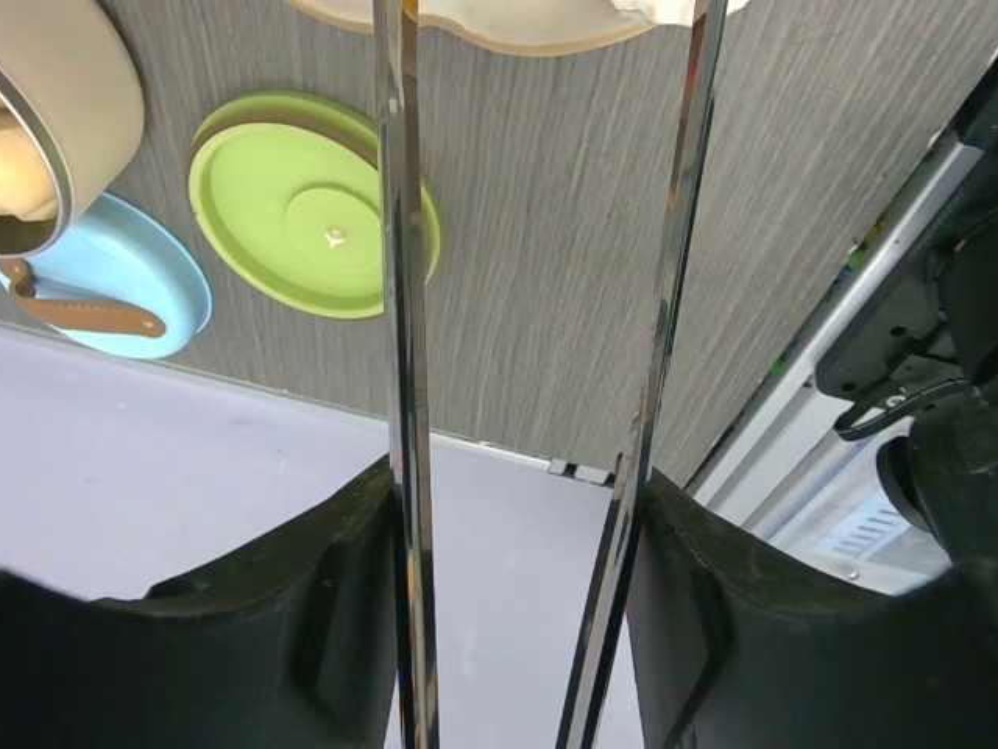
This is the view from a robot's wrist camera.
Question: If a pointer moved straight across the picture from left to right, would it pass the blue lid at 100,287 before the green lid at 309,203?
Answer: yes

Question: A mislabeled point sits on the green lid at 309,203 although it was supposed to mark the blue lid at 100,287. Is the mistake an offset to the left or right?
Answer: right

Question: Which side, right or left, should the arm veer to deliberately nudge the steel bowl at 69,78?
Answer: left

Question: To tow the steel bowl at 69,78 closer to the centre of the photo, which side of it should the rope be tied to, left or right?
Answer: right

